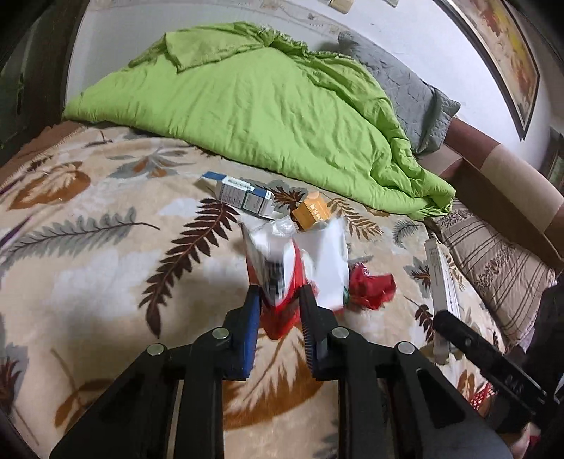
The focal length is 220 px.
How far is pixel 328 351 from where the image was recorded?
0.235ft

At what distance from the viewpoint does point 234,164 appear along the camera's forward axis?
448 mm

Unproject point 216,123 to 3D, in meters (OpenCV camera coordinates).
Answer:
(-0.143, -0.249, 0.421)

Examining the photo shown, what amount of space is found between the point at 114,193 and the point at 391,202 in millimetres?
668

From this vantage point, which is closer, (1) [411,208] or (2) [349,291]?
(2) [349,291]

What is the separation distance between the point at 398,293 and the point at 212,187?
1.167ft

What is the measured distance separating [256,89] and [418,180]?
571 millimetres

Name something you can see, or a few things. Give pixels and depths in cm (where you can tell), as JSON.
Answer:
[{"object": "leaf-patterned blanket", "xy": [105, 254], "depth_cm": 17.3}, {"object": "crumpled green duvet", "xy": [267, 113], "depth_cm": 47.5}, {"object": "grey quilted pillow", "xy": [398, 88], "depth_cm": 64.1}, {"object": "red wrapper", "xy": [370, 286], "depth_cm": 23.7}, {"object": "orange box", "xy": [312, 211], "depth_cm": 29.0}, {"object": "white sock", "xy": [329, 261]}]

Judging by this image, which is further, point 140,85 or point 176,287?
point 140,85

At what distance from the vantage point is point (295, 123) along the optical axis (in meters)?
0.516

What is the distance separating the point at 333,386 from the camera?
0.543 ft

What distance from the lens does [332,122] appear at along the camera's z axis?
1.850ft

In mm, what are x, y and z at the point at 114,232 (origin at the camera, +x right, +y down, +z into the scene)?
(-191, -3, 195)

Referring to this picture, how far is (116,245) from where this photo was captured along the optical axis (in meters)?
0.186

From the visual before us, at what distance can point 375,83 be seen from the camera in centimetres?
58.2

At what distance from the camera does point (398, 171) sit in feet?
2.043

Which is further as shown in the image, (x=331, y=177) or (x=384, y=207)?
(x=384, y=207)

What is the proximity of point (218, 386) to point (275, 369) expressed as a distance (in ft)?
0.444
